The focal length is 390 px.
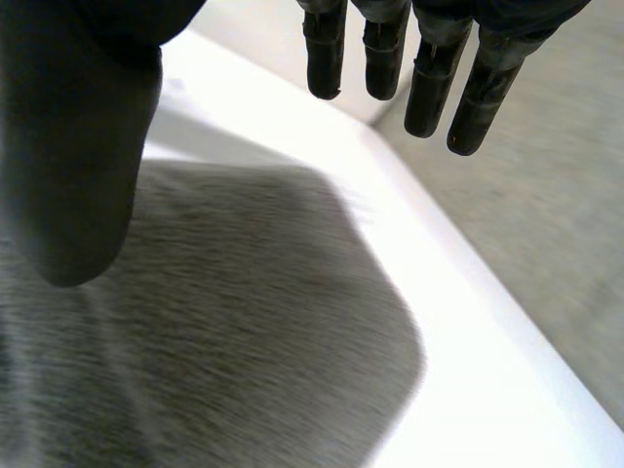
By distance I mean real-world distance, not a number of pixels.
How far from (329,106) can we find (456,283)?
1.586 feet

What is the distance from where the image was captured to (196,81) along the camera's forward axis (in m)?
0.474

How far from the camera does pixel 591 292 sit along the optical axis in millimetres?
594

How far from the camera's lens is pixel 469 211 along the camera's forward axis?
2.486 ft

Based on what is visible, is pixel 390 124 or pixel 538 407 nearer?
pixel 538 407

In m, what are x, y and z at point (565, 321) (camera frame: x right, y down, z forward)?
(0.414, 0.146, 0.614)

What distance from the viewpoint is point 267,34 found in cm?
66.9

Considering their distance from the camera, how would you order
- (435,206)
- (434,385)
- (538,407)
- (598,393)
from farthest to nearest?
(435,206)
(598,393)
(538,407)
(434,385)

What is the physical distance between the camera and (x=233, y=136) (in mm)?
427

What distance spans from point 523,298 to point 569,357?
110mm

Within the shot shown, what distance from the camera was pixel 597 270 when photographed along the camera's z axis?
593 mm

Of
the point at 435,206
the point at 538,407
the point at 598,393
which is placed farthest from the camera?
the point at 435,206

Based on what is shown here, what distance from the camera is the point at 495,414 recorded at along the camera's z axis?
361 millimetres

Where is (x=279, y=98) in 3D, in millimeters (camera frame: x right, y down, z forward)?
(-48, -218, 634)

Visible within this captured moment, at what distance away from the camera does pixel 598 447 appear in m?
0.453

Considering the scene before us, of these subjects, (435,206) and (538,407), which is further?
(435,206)

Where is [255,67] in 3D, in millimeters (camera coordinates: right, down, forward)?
(-93, -288, 677)

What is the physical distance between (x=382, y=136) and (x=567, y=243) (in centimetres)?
47.4

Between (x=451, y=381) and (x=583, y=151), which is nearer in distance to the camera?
(x=451, y=381)

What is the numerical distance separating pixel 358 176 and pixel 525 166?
1.093 feet

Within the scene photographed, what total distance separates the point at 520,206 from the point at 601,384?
30.5 cm

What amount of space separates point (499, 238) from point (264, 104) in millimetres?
485

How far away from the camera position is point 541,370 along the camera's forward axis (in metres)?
0.511
